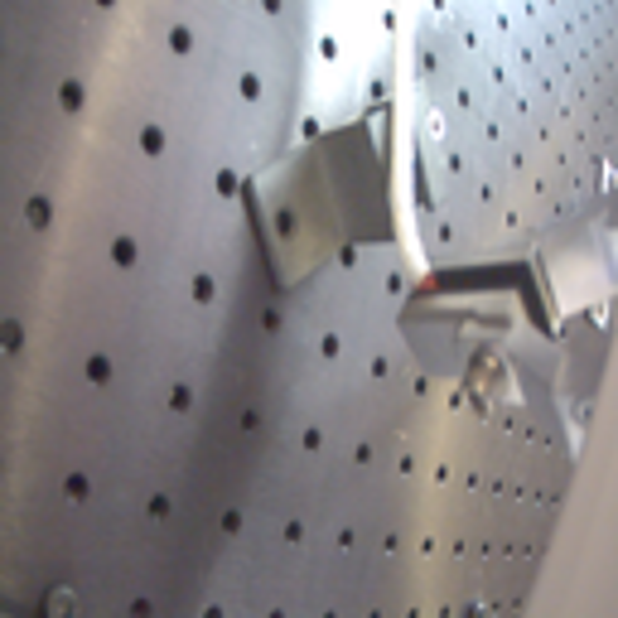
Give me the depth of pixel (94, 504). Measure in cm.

around 12.6 cm

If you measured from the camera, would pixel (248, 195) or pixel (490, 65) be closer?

pixel (248, 195)

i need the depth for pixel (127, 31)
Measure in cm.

around 12.7 cm

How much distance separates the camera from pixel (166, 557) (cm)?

around 13.9 cm

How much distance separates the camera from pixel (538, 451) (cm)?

around 27.0 cm

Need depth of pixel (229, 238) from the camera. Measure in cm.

around 14.9 cm

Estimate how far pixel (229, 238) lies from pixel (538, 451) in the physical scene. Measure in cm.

around 21.1 cm

